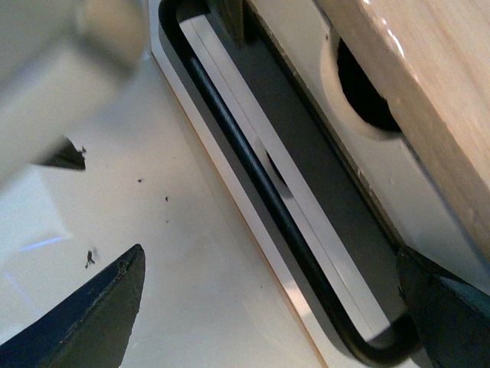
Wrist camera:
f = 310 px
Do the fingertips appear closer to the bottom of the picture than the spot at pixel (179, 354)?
No
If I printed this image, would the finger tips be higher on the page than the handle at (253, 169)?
No
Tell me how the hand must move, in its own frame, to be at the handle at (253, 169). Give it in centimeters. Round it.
Left 0 cm, then up 2 cm, then forward 2 cm
